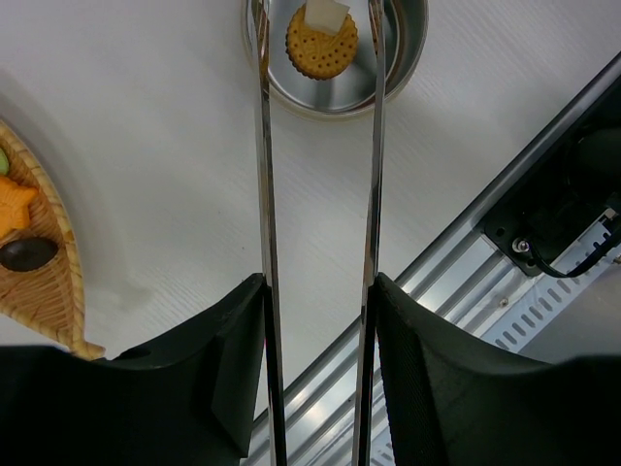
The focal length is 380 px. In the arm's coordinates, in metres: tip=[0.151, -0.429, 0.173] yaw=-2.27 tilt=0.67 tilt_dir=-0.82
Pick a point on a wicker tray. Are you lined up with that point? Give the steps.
Wicker tray: pixel (44, 298)
Spot straight below the gripper: (303, 217)
Offset right in the image ≈ -0.194 m
Offset up in the image ≈ -0.052 m
Image right, in the arm's axes = (cos(yaw), sin(yaw)) = (cos(-2.27), sin(-2.27)) = (-0.644, -0.765)
Image up, in the arm's axes = (-sin(yaw), cos(yaw)) = (0.765, -0.644)
Move = offset right × image right + offset up × image up = -0.194 × (-0.644, -0.765) + (-0.052) × (0.765, -0.644) = (0.085, 0.182) m
Target = tip + move = (0.151, -0.429) + (0.085, 0.182) = (0.236, -0.247) m
Distance to move = √(0.085² + 0.182²) = 0.201 m
Lined up (within 0.02 m)? 0.201 ≥ 0.02, so no
